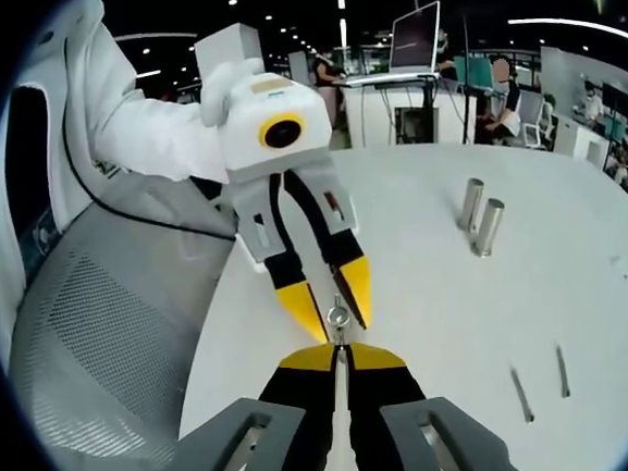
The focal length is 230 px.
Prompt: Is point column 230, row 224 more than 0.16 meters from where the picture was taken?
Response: Yep

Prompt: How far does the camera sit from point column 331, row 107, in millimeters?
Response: 3003 millimeters

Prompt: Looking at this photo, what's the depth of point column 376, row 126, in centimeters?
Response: 184.8 centimeters

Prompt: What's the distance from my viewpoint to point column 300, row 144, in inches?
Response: 5.5 inches

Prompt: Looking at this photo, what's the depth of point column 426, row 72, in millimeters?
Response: 449 millimeters

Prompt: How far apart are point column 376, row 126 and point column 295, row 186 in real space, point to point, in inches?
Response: 78.4 inches

